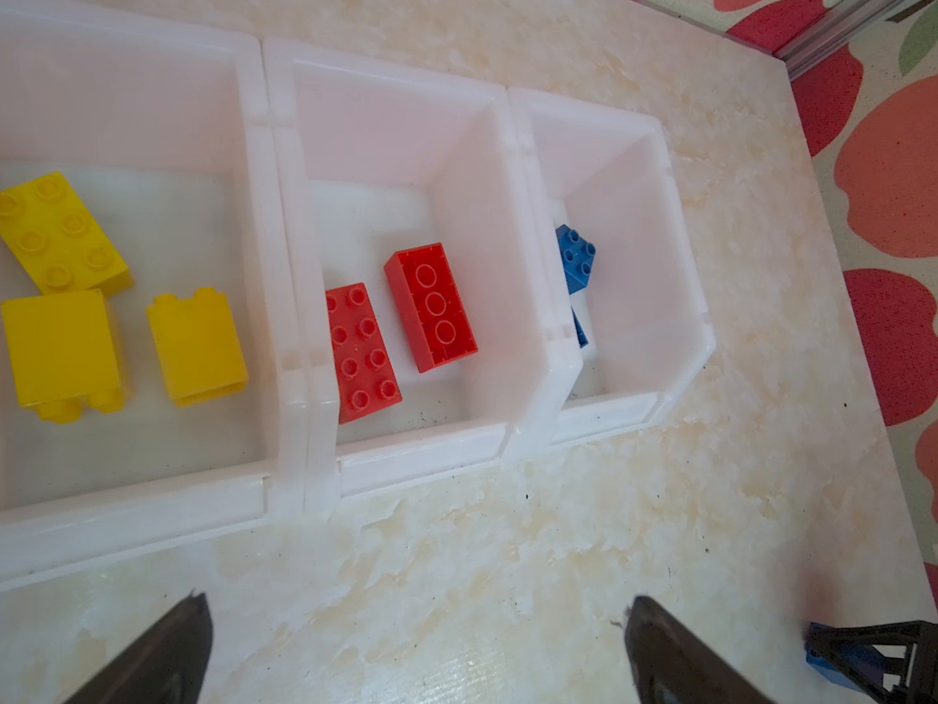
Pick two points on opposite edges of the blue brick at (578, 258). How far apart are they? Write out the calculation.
Real size ≈ 3.9 cm
Edge pixels: (572, 229), (585, 287)
Apparent size = sqrt((585 - 572)^2 + (287 - 229)^2) = 59 px
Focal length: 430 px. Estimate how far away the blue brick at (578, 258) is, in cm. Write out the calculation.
Distance = focal length * real size / apparent size = 430 * 3.9 / 59 = 28.4 cm
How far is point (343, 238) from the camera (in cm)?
25.5
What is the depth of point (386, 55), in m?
0.296
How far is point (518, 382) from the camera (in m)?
0.224
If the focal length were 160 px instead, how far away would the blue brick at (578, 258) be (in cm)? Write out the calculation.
Distance = focal length * real size / apparent size = 160 * 3.9 / 59 = 10.6 cm
